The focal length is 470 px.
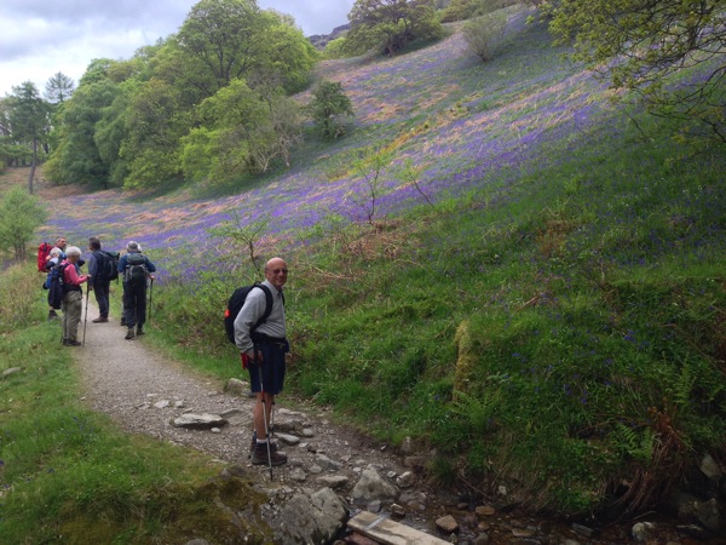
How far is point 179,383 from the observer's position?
8.48 meters

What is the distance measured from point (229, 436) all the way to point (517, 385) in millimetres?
3776

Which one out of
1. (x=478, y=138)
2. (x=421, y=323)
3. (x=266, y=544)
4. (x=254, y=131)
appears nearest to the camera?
(x=266, y=544)

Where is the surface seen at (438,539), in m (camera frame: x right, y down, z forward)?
(0.70, 2.46, 4.33)

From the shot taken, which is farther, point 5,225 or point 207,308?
point 5,225

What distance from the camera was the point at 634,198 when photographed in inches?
346

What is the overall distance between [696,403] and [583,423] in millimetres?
1160

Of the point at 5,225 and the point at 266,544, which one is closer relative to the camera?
the point at 266,544

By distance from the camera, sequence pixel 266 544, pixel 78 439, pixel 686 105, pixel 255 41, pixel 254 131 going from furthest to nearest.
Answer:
pixel 255 41 > pixel 254 131 > pixel 686 105 > pixel 78 439 > pixel 266 544

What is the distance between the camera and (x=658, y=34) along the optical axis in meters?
8.09

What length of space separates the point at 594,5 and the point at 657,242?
4636 millimetres

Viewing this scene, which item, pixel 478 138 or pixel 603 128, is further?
pixel 478 138

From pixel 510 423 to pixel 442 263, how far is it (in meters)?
4.67

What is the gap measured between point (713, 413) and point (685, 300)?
5.08ft

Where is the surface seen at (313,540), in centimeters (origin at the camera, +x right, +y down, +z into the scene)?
(-46, 251, 440)

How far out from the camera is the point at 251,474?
17.2ft

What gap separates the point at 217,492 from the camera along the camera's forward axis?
465 centimetres

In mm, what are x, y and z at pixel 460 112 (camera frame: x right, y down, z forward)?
(6071, -9992, 29250)

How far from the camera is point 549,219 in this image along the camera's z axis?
31.0ft

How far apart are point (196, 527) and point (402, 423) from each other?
2.93m

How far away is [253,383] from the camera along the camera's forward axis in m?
5.42

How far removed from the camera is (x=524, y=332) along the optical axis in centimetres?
627

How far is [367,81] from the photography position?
5119cm
